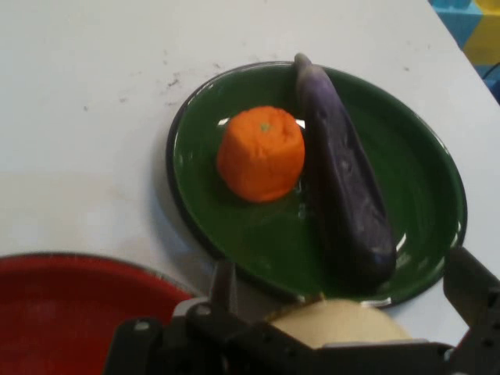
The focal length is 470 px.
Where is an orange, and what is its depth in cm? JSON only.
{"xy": [261, 154], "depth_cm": 31.9}
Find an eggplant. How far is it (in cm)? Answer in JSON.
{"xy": [344, 191], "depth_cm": 32.2}
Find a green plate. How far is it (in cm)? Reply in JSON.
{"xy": [269, 238], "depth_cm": 33.4}
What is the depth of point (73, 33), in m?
0.43
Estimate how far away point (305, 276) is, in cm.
32.1
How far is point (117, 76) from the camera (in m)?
0.40
